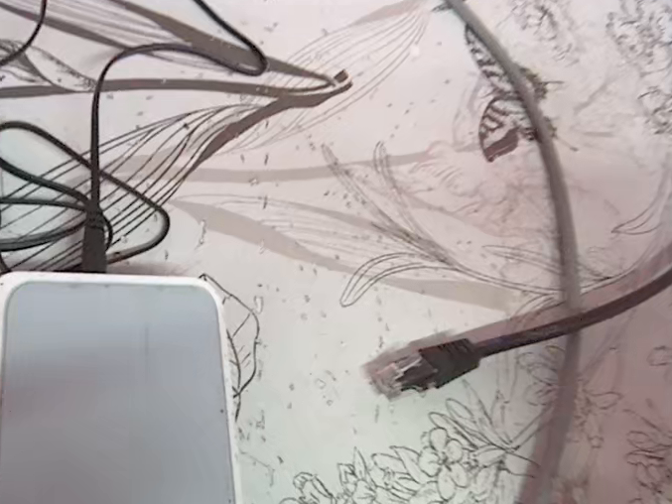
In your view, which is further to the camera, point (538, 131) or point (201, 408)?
point (538, 131)

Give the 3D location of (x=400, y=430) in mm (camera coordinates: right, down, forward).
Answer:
(22, 61, 252)

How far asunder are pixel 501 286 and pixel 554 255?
0.04m

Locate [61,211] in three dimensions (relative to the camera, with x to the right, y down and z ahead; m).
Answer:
(-0.099, -0.014, 0.230)

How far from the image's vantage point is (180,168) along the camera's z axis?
26.0 cm

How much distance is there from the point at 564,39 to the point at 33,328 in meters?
0.35

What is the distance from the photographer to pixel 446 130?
33.7 cm

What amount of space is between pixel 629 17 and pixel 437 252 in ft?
0.89

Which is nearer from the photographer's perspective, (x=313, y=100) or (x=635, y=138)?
(x=313, y=100)

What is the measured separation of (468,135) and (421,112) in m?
0.03

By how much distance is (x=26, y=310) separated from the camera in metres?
0.19

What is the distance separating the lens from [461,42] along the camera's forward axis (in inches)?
14.74

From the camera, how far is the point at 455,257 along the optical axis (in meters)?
0.30

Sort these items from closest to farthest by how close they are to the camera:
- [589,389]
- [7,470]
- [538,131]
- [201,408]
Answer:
[7,470] < [201,408] < [589,389] < [538,131]

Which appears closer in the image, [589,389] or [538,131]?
[589,389]

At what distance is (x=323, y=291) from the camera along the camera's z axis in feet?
0.86

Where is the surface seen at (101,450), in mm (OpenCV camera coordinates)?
(-66, 52, 183)

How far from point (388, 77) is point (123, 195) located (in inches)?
6.00

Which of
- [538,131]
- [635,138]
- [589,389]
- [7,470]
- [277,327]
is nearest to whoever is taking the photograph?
[7,470]

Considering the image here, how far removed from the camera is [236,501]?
0.636 feet

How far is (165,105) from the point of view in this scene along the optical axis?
27.0cm

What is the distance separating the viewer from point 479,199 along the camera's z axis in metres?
0.33

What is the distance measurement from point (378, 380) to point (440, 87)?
0.16m
